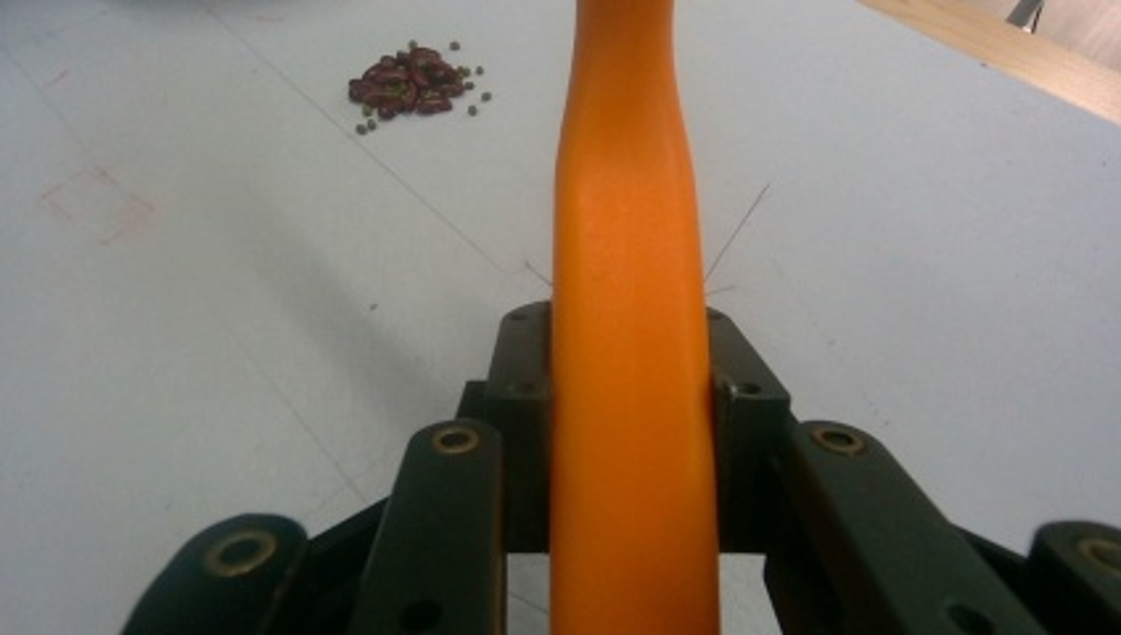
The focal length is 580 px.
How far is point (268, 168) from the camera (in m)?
0.254
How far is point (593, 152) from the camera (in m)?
0.097
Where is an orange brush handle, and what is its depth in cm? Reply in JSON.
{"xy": [633, 546], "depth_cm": 7.4}
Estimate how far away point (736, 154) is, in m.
0.274
